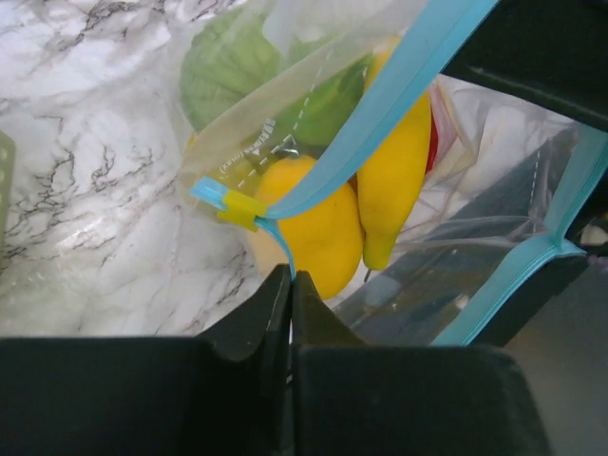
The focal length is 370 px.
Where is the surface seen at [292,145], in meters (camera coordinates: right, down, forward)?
(-0.008, -0.047, 0.200)

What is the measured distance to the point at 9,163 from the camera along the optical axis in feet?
0.84

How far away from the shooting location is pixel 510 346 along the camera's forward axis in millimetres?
402

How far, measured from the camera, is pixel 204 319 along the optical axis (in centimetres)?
30.5

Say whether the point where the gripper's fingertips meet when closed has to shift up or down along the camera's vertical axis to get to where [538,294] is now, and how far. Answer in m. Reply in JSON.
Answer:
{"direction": "down", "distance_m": 0.052}

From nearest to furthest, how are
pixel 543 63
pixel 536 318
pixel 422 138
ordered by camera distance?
pixel 543 63
pixel 422 138
pixel 536 318

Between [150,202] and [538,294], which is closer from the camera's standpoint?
[150,202]

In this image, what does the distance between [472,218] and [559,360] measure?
20.1cm

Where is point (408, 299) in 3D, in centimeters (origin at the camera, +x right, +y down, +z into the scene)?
(10.2, 6.7, 37.0)

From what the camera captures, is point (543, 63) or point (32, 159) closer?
point (543, 63)

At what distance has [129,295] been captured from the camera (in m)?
0.29

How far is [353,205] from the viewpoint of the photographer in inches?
7.55

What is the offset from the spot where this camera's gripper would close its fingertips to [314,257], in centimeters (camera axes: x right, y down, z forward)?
(1.0, -0.6, 3.4)

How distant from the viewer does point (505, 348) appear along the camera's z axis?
400 millimetres

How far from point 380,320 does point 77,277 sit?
26.2cm

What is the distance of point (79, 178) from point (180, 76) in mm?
112

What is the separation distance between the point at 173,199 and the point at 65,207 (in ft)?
0.25

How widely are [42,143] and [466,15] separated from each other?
0.30 meters

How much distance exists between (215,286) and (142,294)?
0.06m

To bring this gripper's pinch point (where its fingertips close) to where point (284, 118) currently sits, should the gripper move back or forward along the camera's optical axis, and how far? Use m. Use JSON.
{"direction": "forward", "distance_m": 0.047}

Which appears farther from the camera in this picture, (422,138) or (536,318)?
(536,318)

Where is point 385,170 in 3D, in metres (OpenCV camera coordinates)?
(0.037, -0.029, 0.175)

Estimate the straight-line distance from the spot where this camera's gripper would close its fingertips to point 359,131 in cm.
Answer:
7.0

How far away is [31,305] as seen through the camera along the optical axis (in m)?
0.27

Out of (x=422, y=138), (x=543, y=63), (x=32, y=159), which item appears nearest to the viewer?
(x=543, y=63)

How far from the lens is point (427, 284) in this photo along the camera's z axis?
14.81 inches

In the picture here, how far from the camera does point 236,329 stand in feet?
0.28
